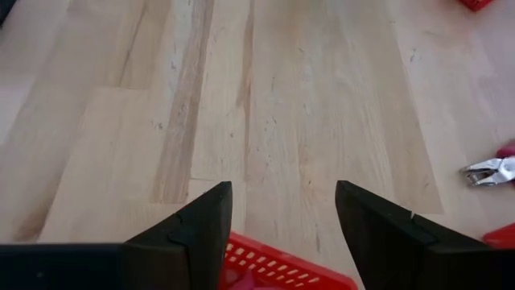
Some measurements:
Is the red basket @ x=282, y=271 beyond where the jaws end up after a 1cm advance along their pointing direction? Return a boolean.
true

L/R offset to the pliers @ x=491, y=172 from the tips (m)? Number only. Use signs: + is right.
0.219

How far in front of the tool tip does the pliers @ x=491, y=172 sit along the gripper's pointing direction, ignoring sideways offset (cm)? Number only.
13.5

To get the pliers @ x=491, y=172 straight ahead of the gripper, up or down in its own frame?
down

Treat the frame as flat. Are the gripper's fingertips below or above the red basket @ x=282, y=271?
above

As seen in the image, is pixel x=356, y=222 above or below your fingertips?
below

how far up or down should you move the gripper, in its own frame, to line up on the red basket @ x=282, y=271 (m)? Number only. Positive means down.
0.073

